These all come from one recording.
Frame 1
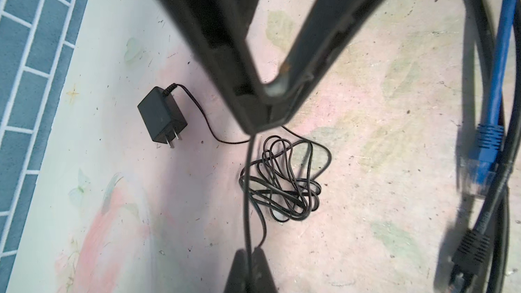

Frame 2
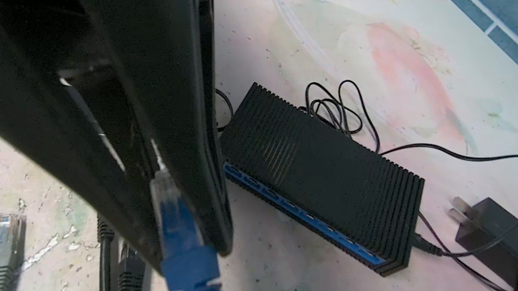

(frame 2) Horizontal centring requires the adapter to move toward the left.
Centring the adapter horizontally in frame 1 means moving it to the right.
